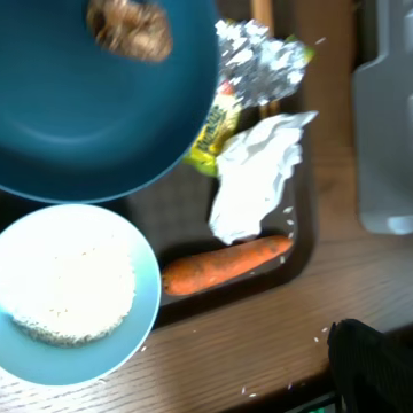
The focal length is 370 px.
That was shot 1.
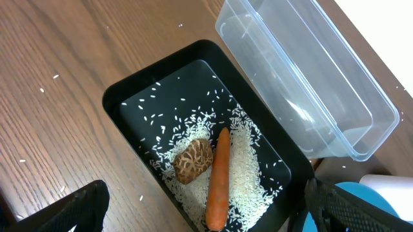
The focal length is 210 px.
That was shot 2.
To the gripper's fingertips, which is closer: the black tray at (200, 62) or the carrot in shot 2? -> the carrot
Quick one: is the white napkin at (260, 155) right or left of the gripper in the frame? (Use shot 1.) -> right
